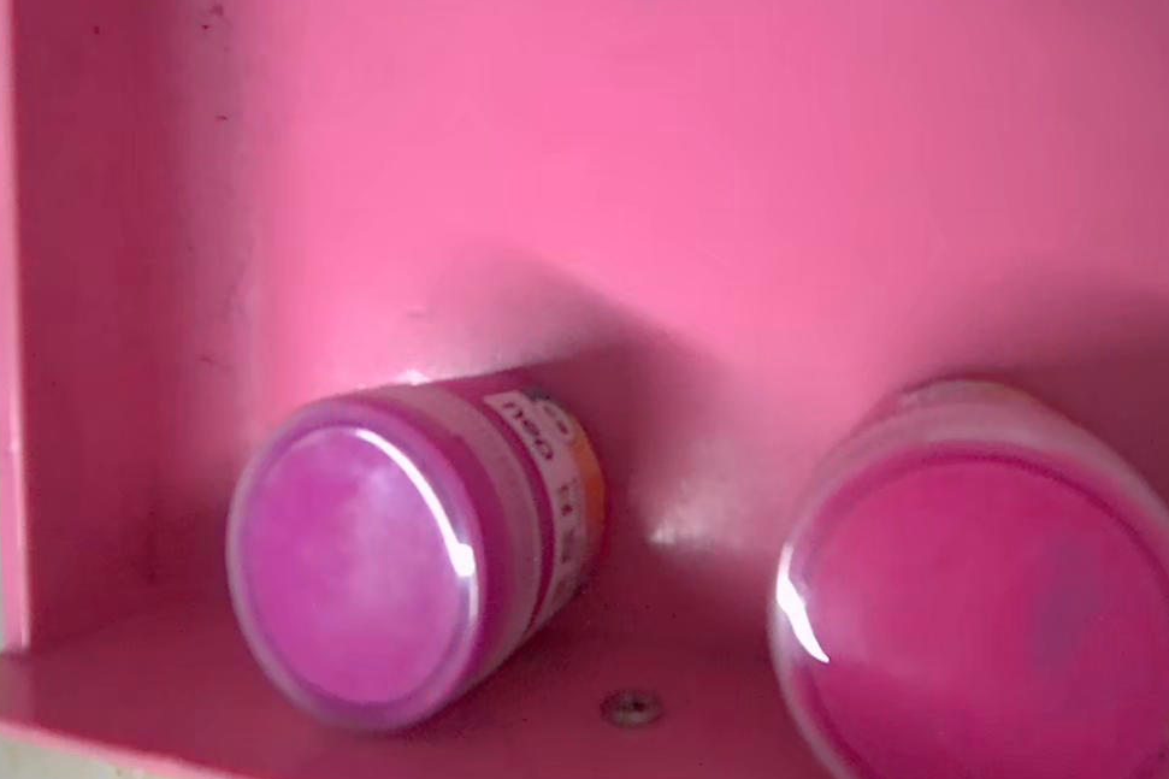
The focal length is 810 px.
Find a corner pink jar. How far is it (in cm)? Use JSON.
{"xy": [414, 530], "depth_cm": 7.4}
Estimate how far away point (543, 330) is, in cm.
10.1
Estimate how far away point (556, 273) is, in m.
0.101
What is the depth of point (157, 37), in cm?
11.1
